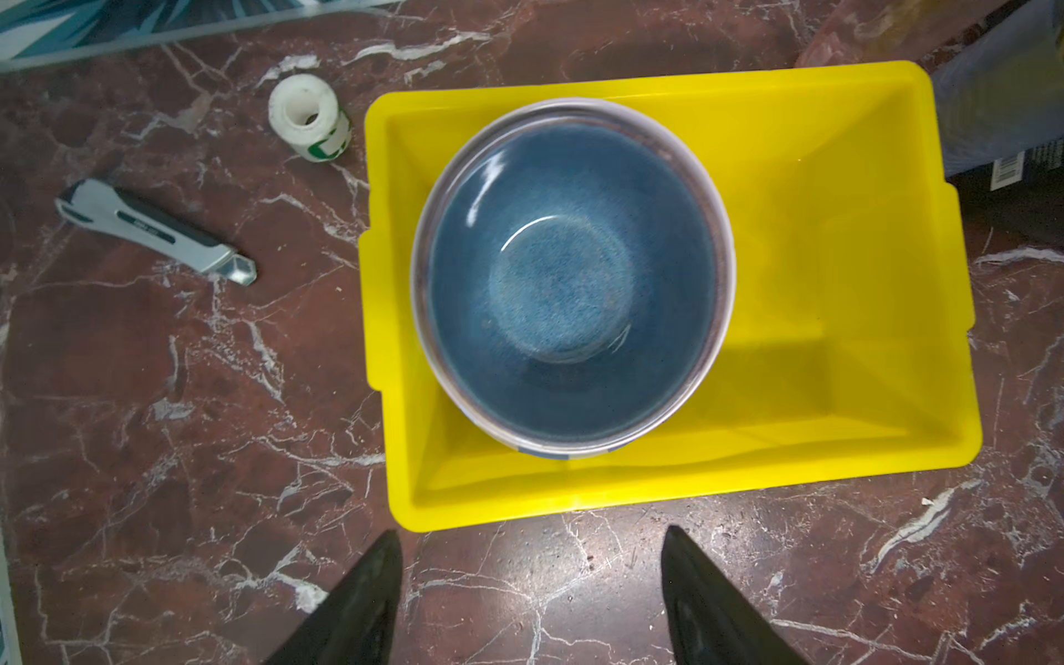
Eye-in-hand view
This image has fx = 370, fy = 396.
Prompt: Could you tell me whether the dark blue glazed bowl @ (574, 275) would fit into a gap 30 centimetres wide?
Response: yes

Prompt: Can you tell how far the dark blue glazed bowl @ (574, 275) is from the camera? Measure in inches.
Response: 8.9 inches

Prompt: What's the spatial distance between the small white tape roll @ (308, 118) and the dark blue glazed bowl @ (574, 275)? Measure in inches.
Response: 10.1 inches

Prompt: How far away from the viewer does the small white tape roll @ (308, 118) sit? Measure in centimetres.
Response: 30.2 centimetres

